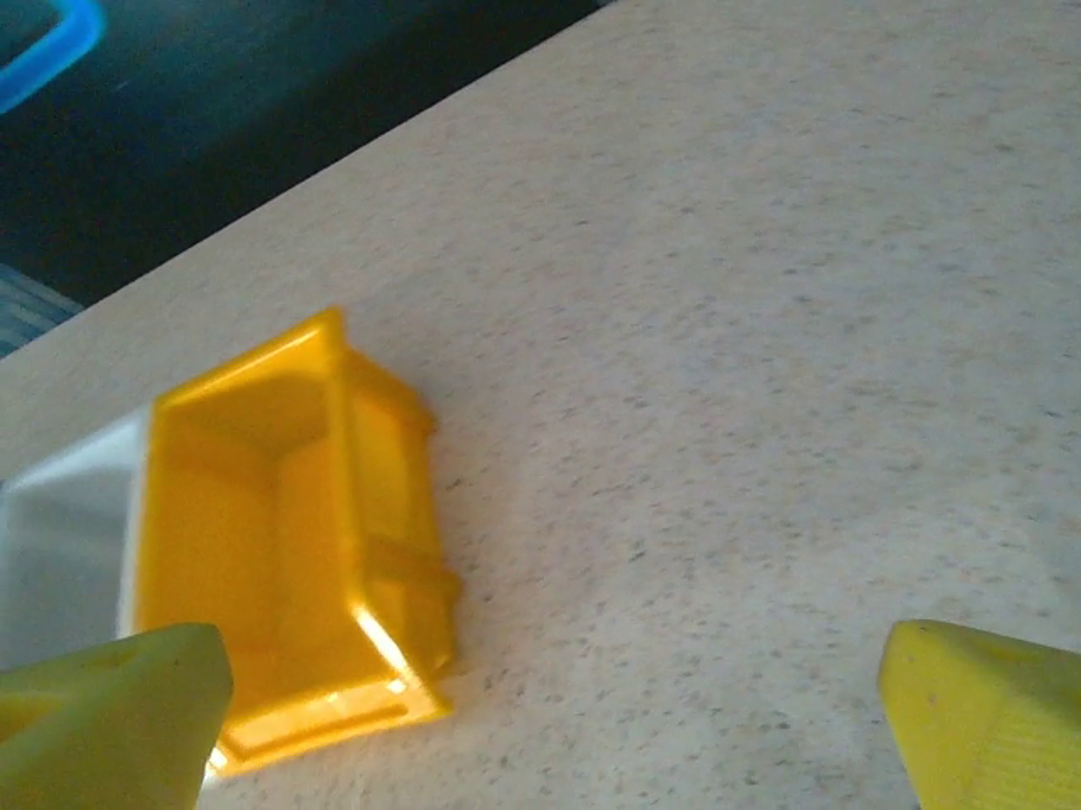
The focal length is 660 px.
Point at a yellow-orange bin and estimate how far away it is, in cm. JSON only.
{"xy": [279, 540], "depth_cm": 36.4}
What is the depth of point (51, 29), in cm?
38.2
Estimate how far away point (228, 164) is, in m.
0.478
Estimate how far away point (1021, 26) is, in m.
0.296
